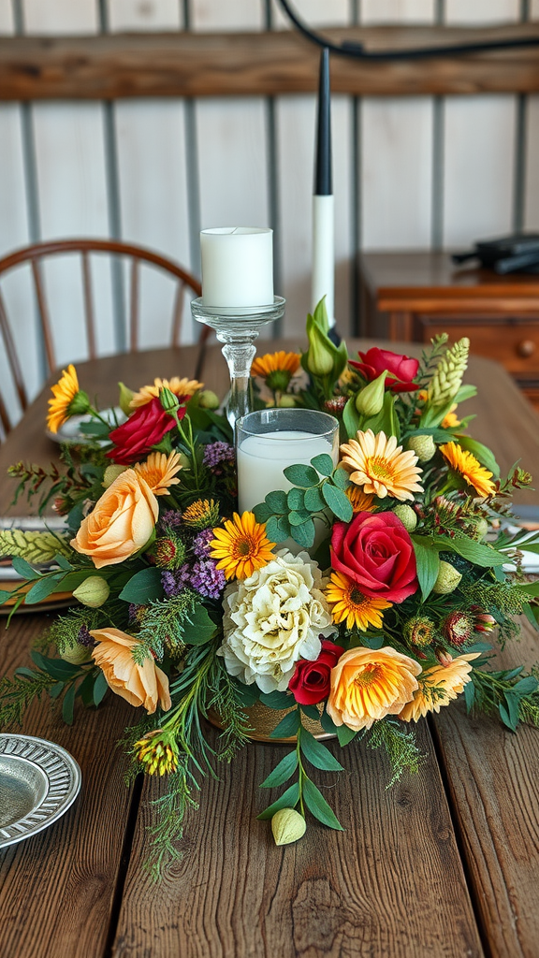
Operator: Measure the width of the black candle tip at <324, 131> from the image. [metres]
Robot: approximately 0.014 m
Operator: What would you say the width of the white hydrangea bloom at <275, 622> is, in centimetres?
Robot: approximately 8.7 cm
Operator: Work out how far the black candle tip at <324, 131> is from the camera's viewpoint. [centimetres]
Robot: approximately 158.8 cm
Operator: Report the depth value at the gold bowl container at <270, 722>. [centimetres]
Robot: approximately 130.9 cm
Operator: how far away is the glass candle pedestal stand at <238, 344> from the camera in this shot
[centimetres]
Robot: approximately 136.6 cm
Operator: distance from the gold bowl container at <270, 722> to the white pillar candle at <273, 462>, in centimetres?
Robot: approximately 23.4 cm
